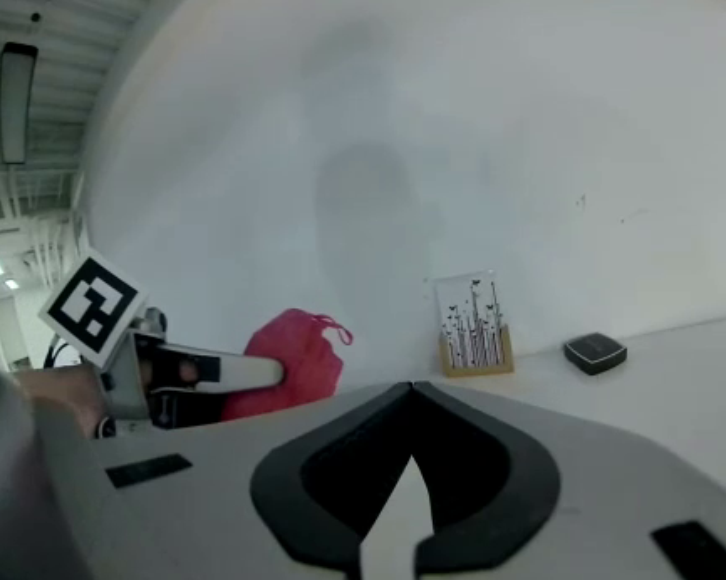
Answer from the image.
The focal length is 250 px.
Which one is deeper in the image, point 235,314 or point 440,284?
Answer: Ranking point 440,284 and point 235,314 by depth, the farther comes out as point 235,314.
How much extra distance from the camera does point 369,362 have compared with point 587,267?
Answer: Subtracting the depth of point 587,267 from that of point 369,362 gives 202 mm.
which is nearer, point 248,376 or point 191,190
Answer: Point 248,376 and point 191,190 differ in depth, and the closer of them is point 248,376.
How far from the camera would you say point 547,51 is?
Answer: The distance between the lens and point 547,51 is 194 mm.
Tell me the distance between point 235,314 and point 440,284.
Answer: Going straight from point 235,314 to point 440,284 covers 485 mm.
